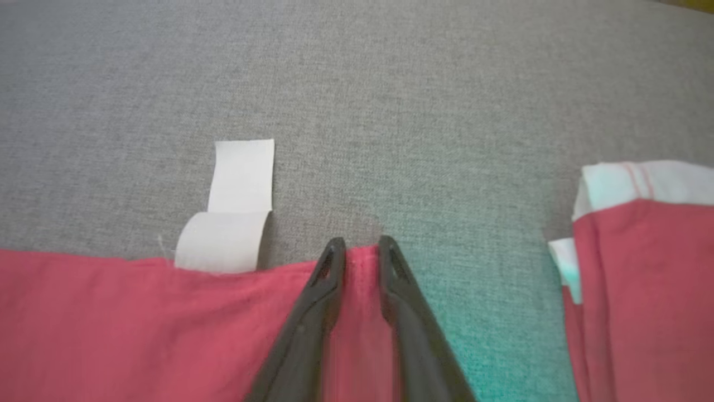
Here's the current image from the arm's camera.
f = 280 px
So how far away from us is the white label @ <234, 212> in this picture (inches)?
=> 4.3 inches.
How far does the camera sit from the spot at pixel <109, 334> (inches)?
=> 3.5 inches.
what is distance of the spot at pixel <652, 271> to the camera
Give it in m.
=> 0.075 metres.
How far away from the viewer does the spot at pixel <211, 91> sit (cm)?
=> 13.2 centimetres.
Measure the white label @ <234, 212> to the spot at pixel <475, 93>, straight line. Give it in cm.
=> 11.9 centimetres.
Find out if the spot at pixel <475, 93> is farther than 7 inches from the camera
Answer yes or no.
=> No.
